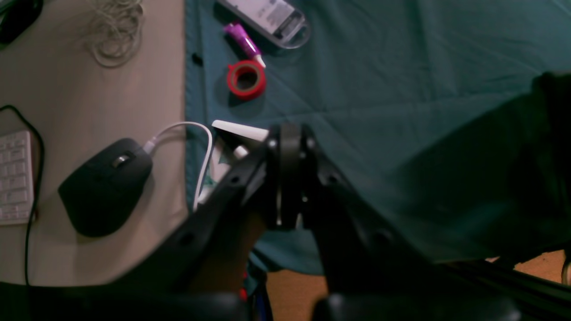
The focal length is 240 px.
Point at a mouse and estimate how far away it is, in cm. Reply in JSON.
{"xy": [100, 191], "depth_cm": 26.9}
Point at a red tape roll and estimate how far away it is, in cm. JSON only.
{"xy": [246, 70], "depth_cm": 30.5}
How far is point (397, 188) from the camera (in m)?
0.27
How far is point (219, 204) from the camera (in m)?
0.07
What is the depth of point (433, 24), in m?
0.29
